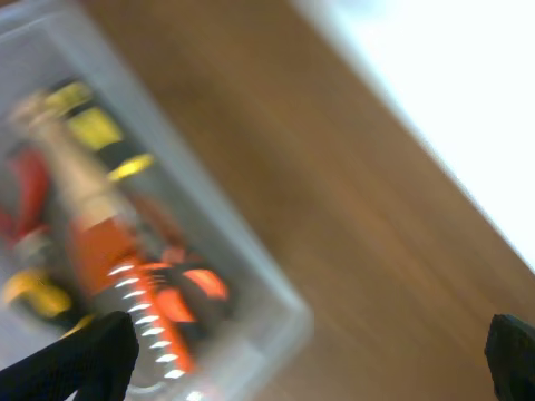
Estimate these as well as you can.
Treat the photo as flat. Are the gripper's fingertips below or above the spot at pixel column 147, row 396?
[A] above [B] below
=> [A]
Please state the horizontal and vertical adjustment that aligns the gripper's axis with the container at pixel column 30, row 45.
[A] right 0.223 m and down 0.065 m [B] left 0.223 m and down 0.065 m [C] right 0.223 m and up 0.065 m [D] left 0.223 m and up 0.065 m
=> [D]
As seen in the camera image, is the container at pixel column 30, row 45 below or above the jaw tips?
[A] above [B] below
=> [A]
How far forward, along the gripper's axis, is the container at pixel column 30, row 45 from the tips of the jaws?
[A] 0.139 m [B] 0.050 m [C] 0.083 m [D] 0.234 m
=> [D]
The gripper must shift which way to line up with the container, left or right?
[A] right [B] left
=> [B]
